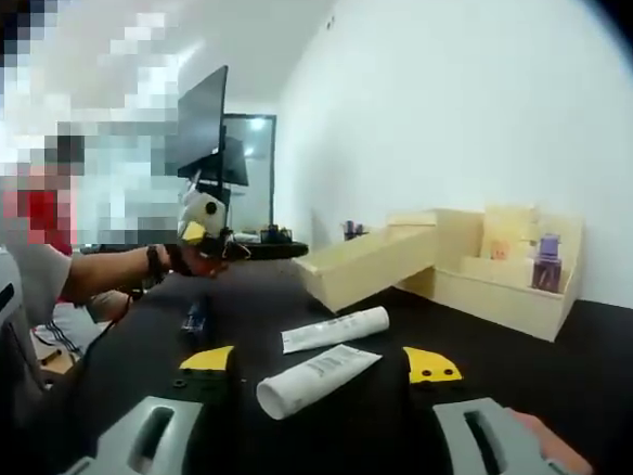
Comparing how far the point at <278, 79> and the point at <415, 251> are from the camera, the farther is the point at <278, 79>.
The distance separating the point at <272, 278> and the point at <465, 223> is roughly 16.7 inches.
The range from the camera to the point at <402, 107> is 25.2 inches.
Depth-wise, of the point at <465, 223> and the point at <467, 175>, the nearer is the point at <465, 223>.
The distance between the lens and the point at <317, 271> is 10.7 inches.
